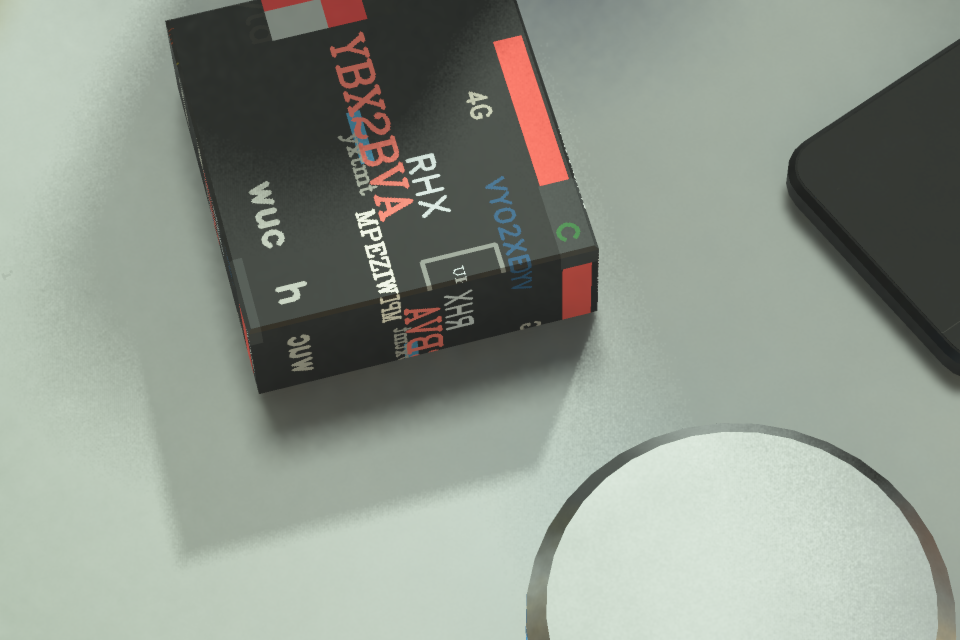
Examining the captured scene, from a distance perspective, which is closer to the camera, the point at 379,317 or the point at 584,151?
the point at 379,317

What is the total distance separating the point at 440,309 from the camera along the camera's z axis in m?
0.67

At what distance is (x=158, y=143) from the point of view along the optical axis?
0.71 metres

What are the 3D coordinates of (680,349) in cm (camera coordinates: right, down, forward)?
(4.4, 0.6, 68.3)

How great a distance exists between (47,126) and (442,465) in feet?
0.41

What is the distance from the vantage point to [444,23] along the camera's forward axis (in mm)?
691

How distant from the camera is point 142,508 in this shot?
0.67 metres

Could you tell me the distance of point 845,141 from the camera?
27.50 inches

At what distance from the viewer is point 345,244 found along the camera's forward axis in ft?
2.18

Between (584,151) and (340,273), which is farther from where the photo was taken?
(584,151)

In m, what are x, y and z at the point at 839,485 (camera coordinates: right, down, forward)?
(0.072, 0.033, 0.628)

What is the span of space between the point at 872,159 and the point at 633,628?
0.455 feet

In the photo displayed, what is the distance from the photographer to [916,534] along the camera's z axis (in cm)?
62.3

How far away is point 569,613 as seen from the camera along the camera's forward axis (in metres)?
0.62

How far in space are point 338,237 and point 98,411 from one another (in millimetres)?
66

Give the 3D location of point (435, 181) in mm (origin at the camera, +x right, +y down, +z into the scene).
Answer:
(-10, -30, 672)

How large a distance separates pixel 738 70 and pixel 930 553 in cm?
14.4

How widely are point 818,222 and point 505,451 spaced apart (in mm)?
88

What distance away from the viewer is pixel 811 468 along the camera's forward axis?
0.63 metres

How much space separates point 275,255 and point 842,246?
12.6 centimetres
